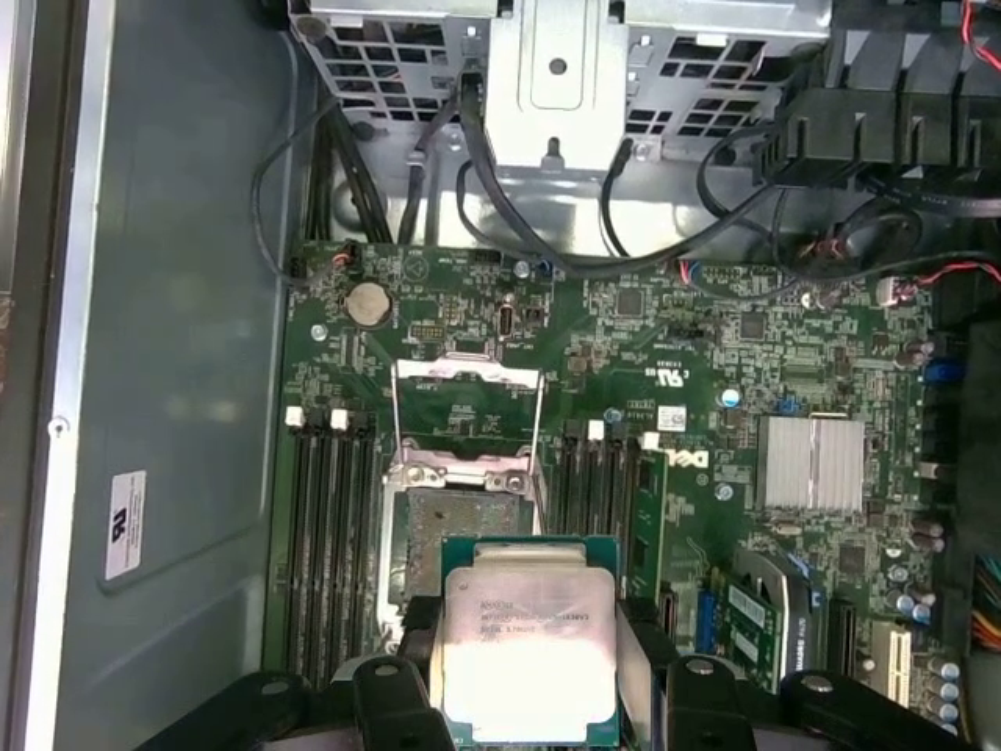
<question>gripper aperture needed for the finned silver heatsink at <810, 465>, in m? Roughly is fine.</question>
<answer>0.04 meters</answer>
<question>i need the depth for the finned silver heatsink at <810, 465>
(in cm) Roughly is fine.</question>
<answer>28 centimeters</answer>
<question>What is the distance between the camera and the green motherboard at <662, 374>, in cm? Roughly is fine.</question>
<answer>29 centimeters</answer>
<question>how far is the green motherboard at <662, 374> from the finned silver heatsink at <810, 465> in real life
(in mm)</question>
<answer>77 millimeters</answer>
